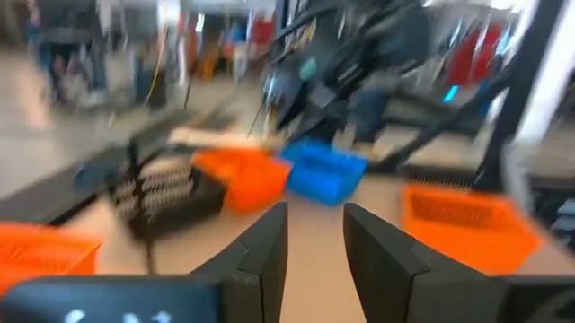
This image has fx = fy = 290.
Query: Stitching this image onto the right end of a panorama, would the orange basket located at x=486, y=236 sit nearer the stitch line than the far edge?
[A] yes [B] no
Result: B
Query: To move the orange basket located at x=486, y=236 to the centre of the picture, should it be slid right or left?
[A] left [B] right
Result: A
